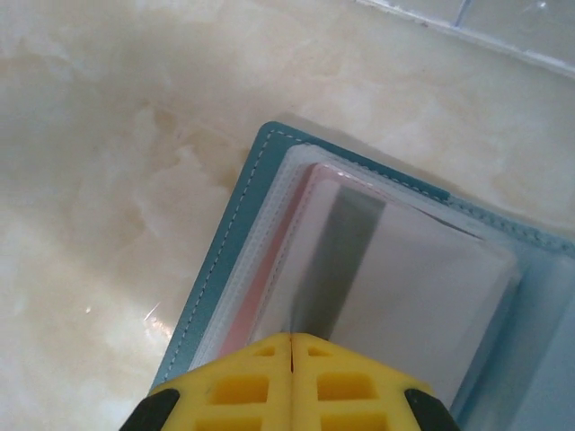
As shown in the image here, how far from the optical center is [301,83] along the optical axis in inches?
4.48

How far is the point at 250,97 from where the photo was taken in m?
0.117

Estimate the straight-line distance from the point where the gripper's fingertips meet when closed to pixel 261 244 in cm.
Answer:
3.2

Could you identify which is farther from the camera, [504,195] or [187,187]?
[187,187]

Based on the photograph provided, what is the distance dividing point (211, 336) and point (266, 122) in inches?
2.78

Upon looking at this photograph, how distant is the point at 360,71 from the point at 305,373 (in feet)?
0.292

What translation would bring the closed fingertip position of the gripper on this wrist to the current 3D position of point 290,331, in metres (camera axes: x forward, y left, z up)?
(0.010, 0.000, 0.003)

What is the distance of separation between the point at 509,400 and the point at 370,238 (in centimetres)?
5.5

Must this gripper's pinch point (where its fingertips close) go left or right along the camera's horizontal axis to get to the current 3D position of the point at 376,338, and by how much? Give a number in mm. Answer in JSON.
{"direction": "right", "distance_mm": 24}

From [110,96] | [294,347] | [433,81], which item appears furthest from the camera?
[110,96]

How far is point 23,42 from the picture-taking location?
13.8 centimetres

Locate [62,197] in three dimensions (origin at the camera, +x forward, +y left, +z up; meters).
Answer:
(0.131, 0.084, 0.008)

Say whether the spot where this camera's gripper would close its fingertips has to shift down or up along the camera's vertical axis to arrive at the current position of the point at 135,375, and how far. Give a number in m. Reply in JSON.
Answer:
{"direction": "down", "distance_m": 0.019}

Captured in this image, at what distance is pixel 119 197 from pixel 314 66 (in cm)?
8.1

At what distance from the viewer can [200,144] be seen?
4.73 inches

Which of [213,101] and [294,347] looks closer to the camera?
[294,347]

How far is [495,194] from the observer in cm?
10.0

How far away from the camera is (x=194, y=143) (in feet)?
0.396

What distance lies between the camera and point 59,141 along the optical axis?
133 mm

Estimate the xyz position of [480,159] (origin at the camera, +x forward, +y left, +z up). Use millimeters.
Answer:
(101, -56, 17)

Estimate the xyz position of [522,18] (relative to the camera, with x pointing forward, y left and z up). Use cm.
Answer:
(10.1, -6.8, 5.8)

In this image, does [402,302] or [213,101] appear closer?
[402,302]

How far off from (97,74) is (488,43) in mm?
133

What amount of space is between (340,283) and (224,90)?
74mm

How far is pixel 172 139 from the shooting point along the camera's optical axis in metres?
0.123

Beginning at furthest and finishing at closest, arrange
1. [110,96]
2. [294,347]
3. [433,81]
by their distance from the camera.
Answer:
[110,96], [433,81], [294,347]

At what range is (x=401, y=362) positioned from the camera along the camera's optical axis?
0.322ft
